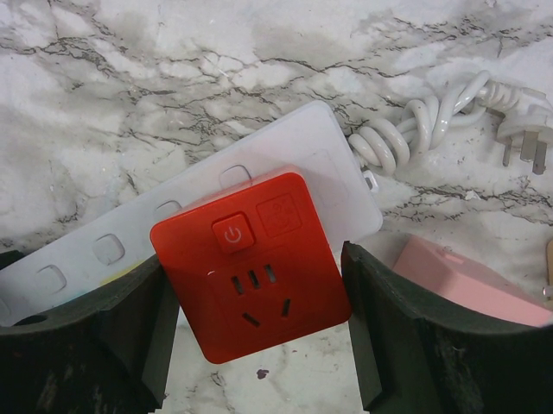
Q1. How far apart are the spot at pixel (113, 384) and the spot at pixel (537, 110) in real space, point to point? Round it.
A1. My estimate is 0.25 metres.

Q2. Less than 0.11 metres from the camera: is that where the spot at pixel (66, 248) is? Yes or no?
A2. no

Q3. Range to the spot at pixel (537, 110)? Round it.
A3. Depth: 0.20 metres.

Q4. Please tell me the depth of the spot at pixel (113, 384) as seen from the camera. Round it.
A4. Somewhere near 0.08 metres.

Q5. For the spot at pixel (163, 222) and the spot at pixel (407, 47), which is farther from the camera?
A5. Farther: the spot at pixel (407, 47)

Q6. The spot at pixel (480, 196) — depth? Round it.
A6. Close to 0.21 metres.

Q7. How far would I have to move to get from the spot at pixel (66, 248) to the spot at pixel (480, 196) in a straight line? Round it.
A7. Approximately 0.25 metres.

